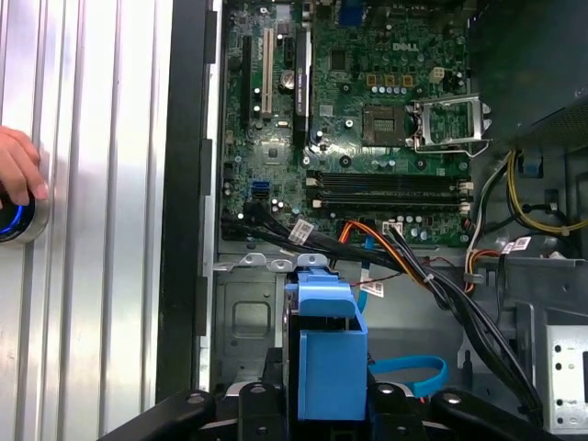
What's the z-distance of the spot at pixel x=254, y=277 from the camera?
0.362 meters.

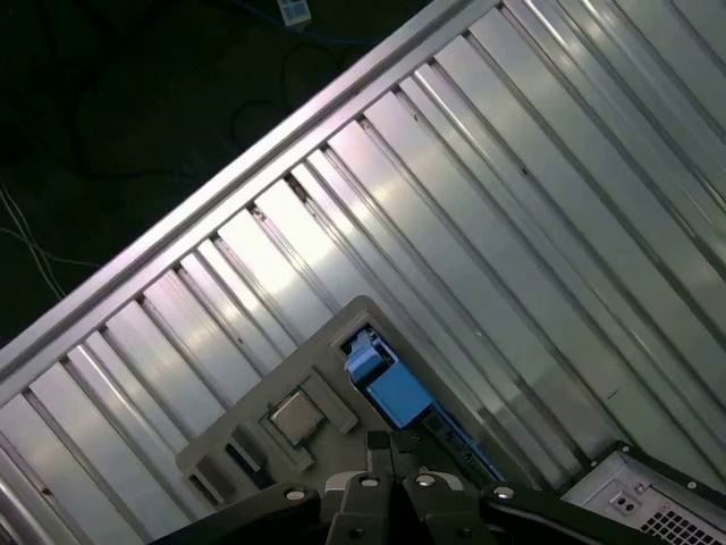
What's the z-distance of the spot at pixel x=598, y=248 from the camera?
0.388 meters.

